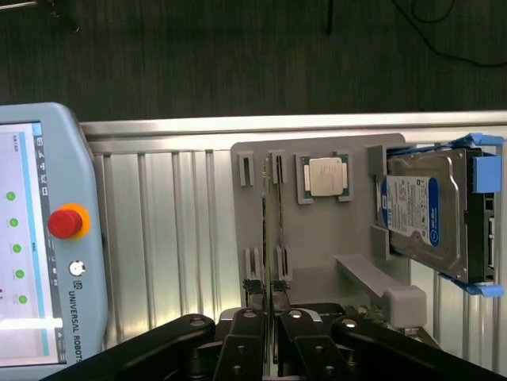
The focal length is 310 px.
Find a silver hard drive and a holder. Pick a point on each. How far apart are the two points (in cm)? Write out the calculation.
Silver hard drive: pixel (425, 215), depth ≈ 27.2 cm
Holder: pixel (317, 262), depth ≈ 37.1 cm
Offset in the image plane ≈ 9.7 cm
Depth offset = 37.1 − 27.2 = 9.9 cm
Distance = √(offset in the image plane² + depth offset²) = √(9.7² + 9.9²) = 13.9 cm
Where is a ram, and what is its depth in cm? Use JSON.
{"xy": [280, 215], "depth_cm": 36.0}
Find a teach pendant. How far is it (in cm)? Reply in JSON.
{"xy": [40, 237], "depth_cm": 32.8}
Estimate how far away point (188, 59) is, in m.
1.172
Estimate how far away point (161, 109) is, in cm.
117.2
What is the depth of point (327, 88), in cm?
120.6
